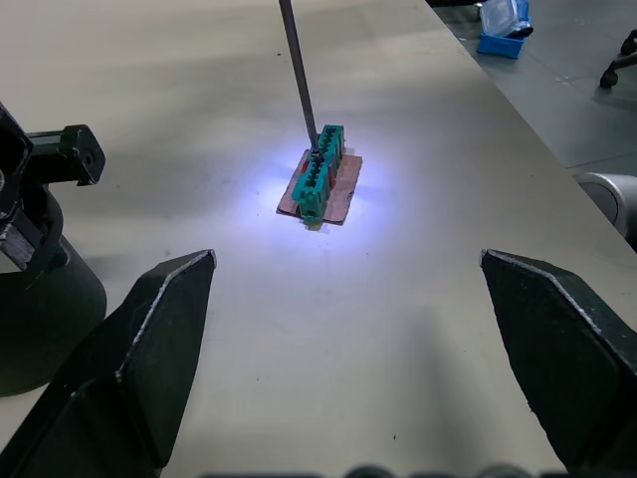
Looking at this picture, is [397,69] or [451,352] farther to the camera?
[397,69]

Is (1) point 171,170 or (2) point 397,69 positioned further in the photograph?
(2) point 397,69

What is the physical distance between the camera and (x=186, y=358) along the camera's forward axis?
8.2 cm

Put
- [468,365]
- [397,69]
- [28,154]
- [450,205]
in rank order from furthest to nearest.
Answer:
1. [397,69]
2. [450,205]
3. [468,365]
4. [28,154]

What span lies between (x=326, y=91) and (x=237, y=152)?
66 millimetres

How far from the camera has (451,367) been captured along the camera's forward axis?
114 mm

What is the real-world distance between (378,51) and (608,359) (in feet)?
0.747

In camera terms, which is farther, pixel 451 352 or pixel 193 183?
pixel 193 183

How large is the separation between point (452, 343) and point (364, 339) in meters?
0.026

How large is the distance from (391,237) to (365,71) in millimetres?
126

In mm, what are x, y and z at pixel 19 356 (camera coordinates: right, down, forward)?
(-79, 31, 103)

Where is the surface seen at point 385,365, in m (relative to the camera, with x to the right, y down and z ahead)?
(0.020, 0.037, 0.115)

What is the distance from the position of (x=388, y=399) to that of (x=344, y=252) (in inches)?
2.09

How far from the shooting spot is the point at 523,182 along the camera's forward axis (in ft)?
0.529

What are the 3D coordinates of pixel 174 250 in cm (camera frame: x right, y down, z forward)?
(-5.4, 0.5, 14.9)

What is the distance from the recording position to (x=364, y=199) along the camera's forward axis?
160 mm

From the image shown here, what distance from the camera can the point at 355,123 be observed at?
0.194m

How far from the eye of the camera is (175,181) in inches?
6.87

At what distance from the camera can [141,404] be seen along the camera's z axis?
0.201 feet

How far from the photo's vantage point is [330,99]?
210 millimetres

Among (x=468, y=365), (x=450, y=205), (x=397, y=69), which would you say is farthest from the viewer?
(x=397, y=69)

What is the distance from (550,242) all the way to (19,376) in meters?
0.174

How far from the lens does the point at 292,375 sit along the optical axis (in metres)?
0.115
